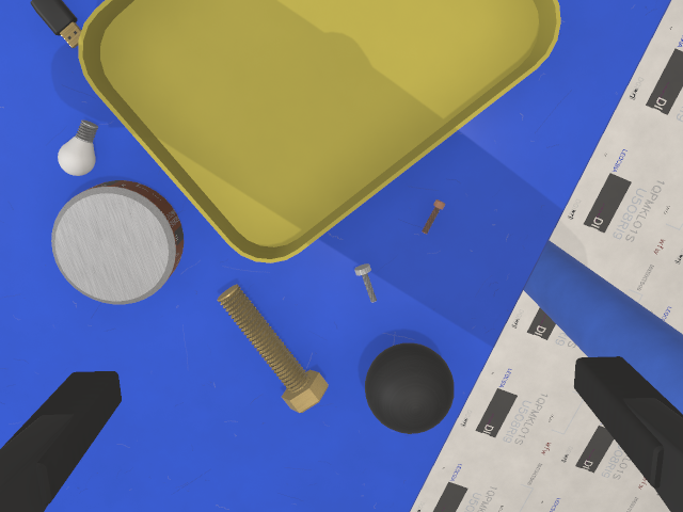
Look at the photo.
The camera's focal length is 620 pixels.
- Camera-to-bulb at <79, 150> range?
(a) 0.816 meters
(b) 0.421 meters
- b
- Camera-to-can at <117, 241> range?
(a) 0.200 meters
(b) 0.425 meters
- b
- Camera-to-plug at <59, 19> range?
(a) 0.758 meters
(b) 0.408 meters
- b
